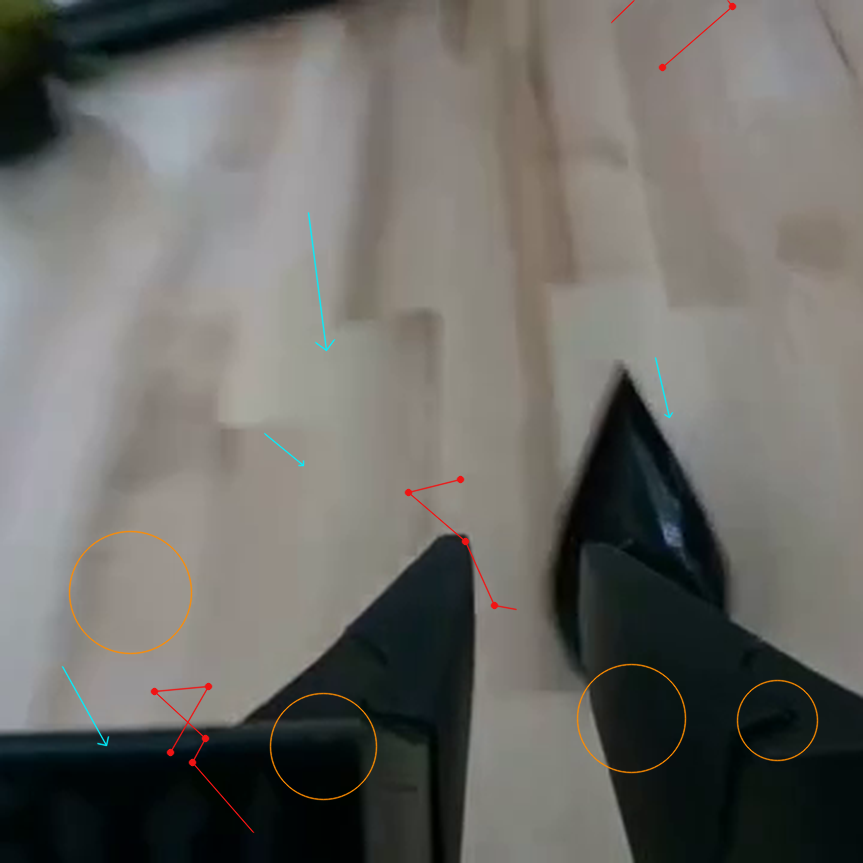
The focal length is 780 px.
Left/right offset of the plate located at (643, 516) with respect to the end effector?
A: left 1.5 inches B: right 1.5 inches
B
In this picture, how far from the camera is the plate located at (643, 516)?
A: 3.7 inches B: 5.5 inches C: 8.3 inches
C
